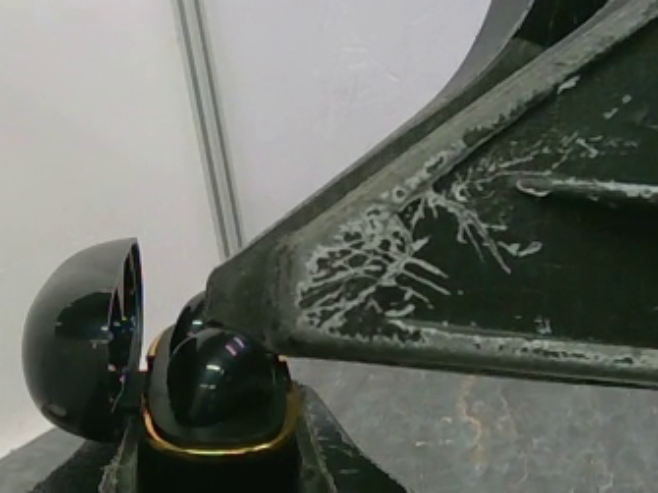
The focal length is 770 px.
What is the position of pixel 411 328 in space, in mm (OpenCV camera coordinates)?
(10, 10, 95)

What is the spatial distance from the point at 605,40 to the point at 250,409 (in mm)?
73

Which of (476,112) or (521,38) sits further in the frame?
(521,38)

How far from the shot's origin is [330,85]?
926 millimetres

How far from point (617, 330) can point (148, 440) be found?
68 mm

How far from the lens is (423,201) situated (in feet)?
0.324

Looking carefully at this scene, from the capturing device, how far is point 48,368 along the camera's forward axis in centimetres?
11.5

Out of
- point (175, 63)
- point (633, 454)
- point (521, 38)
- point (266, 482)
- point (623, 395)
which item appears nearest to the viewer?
point (266, 482)

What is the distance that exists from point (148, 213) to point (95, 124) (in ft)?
0.428

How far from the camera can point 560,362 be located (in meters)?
0.102

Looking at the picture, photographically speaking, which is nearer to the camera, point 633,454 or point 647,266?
point 647,266

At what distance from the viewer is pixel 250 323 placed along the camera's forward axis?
11.6 cm

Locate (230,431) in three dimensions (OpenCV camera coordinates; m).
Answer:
(-0.015, 0.029, 0.117)

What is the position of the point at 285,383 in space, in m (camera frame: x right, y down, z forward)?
(-0.007, 0.023, 0.128)

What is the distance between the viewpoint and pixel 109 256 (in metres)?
0.130

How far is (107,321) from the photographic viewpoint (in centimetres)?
11.6

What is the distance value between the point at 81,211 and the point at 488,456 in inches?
20.36

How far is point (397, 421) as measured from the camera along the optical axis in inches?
27.79

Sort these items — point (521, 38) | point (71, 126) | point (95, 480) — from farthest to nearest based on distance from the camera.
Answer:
point (71, 126)
point (521, 38)
point (95, 480)

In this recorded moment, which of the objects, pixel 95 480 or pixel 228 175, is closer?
pixel 95 480

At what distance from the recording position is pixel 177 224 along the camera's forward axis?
3.261 ft

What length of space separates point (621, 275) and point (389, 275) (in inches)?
1.33

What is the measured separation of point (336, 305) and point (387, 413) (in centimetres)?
65.3
